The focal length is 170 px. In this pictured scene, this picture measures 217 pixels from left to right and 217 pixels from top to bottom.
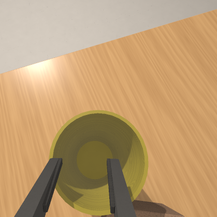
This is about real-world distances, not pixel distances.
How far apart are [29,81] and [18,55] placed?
105.5cm

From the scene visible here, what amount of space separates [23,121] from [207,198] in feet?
0.911

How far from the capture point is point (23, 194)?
213 mm

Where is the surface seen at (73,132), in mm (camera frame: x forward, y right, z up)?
(166, -35, -24)

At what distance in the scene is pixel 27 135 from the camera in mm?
235

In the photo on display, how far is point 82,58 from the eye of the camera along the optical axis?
28.4 cm

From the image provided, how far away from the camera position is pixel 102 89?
27.0 cm

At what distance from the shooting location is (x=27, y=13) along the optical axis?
1.241 m

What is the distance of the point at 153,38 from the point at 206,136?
0.189m

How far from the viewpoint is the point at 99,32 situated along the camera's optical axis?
1.254 metres

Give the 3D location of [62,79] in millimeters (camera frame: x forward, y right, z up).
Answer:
(268, -76, 48)

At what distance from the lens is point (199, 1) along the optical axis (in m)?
1.456

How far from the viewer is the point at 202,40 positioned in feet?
1.057

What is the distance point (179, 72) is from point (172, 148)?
0.427 ft

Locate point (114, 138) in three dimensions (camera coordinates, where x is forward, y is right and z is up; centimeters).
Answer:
(19.6, 0.7, -3.5)

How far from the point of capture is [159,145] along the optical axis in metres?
0.253
